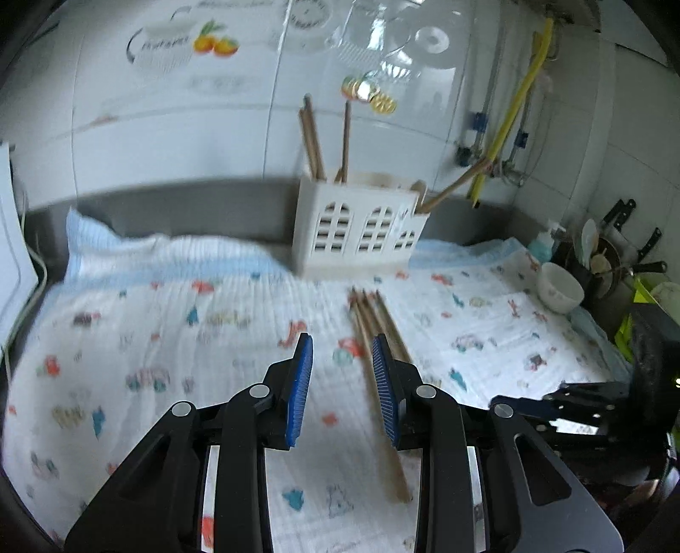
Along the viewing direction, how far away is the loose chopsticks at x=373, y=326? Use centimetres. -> Roughly 30.8 cm
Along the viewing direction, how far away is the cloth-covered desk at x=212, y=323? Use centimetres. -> Roughly 26.5 cm
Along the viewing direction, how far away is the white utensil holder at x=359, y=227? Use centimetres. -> Roughly 33.3 cm
